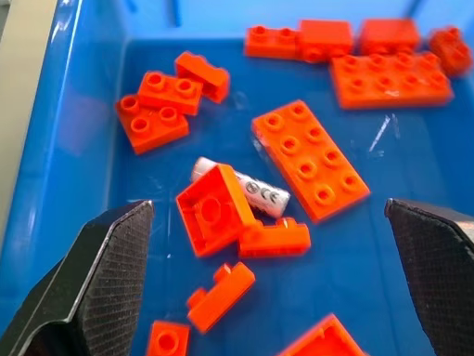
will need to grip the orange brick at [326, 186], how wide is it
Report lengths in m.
Approximately 0.032 meters.

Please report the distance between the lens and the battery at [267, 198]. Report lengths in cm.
Approximately 17.0 centimeters.

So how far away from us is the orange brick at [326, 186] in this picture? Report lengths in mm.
Approximately 174 millimeters.

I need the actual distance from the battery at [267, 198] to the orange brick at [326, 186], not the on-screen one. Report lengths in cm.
Approximately 3.0 centimeters.

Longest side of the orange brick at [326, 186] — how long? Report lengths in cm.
Approximately 6.3 centimeters.

